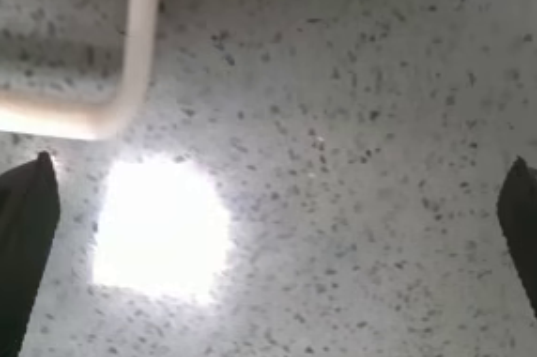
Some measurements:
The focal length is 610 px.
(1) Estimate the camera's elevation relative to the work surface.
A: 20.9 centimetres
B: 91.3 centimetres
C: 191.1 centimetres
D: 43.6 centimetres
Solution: A
